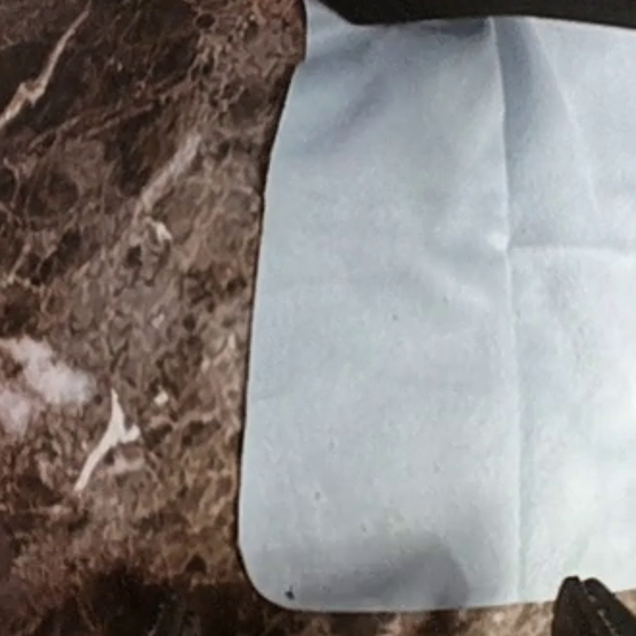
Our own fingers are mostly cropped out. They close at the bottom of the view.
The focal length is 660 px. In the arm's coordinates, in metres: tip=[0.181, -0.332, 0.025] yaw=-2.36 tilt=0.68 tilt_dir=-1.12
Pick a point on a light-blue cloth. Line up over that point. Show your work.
Light-blue cloth: at (486, 415)
Going straight down, the gripper lands at: (359, 596)
Error right in the picture ≈ 0.024 m
Error up in the picture ≈ 0.033 m
Picture right, in the arm's axes = (cos(yaw), sin(yaw)) = (cos(-2.36), sin(-2.36)) = (-0.710, -0.704)
Picture up, in the arm's axes = (-sin(yaw), cos(yaw)) = (0.704, -0.710)
Move = error right × picture right + error up × picture up = 0.024 × (-0.710, -0.704) + 0.033 × (0.704, -0.710) = (0.006, -0.040) m
New position = tip + move = (0.181, -0.332) + (0.006, -0.040) = (0.187, -0.372) m
Distance to move = √(0.006² + (-0.040)²) = 0.040 m
Lined up to begin with (within 0.02 m)? 0.040 ≥ 0.02, so no
